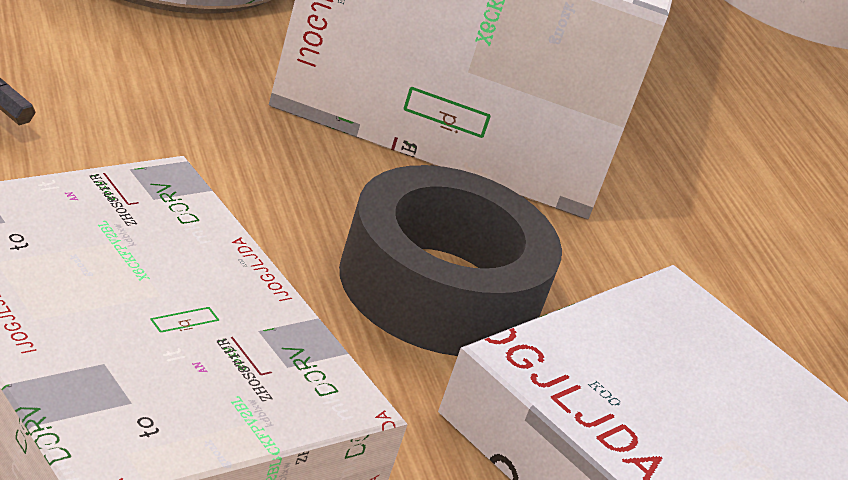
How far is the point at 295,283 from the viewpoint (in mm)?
408

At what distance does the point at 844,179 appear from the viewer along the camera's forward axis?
52.3cm

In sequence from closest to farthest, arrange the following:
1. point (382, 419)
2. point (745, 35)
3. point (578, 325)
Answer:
point (382, 419) → point (578, 325) → point (745, 35)

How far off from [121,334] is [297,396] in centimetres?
3.6

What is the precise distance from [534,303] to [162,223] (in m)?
0.09

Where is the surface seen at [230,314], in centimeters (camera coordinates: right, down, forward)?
(-3.8, 1.5, 34.7)

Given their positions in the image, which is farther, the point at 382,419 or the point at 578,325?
the point at 578,325

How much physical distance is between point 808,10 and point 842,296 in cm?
15.6

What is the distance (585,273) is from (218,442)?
15.3 cm

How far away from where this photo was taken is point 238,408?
32.5 centimetres

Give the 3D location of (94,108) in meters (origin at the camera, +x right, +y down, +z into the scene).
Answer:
(-0.084, -0.034, 0.446)

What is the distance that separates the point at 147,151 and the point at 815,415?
0.17 meters

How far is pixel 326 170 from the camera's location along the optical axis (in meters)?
0.45

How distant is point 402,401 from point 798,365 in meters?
0.09

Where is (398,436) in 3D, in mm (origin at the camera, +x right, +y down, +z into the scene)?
(-5, 38, 336)

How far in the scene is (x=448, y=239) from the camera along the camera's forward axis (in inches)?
17.04

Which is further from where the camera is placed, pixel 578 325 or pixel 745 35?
pixel 745 35

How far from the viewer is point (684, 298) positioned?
410 millimetres

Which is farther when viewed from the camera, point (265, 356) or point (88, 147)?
point (88, 147)

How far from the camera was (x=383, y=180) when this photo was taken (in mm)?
419

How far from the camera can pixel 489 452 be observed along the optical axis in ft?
1.23

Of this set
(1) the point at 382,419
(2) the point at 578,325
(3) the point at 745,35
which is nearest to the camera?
(1) the point at 382,419

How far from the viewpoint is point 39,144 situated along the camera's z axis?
1.399 ft
